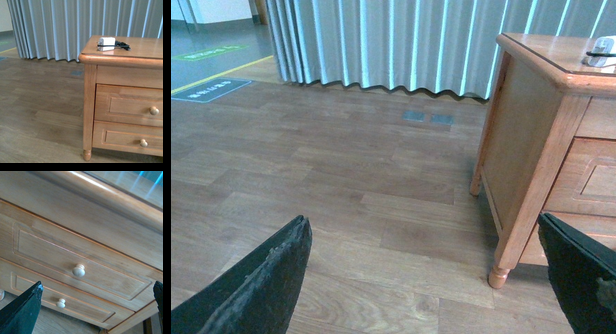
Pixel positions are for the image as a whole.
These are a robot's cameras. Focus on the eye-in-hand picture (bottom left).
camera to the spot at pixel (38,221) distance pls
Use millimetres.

Around 234 mm.

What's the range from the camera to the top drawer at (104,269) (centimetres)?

Around 27.2 cm.

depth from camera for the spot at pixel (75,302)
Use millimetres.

Around 370 mm.

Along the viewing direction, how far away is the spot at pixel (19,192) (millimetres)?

Around 204 mm.

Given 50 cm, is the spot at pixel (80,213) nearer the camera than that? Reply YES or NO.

YES.

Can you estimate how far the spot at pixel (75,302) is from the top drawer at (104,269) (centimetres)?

Around 15.5 cm.

